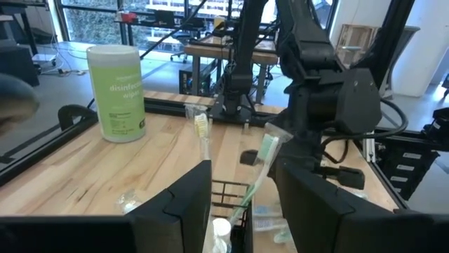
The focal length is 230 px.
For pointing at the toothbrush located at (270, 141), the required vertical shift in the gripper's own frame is down.
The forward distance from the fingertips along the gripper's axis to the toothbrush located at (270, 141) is 12.0 centimetres.
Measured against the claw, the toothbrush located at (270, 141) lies right.
